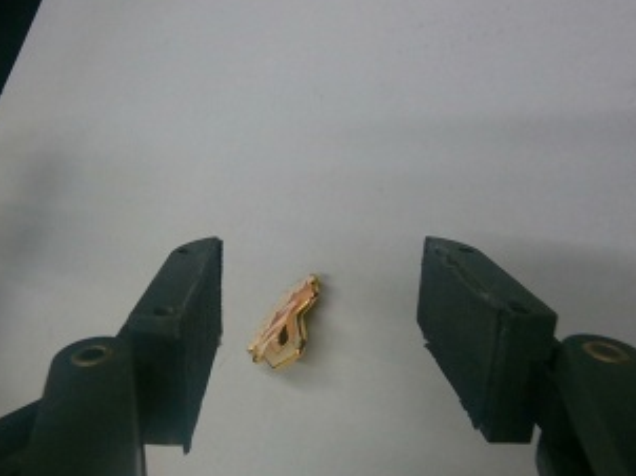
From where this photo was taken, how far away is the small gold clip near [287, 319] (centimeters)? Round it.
16 centimeters
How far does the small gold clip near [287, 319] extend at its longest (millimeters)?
34 millimeters
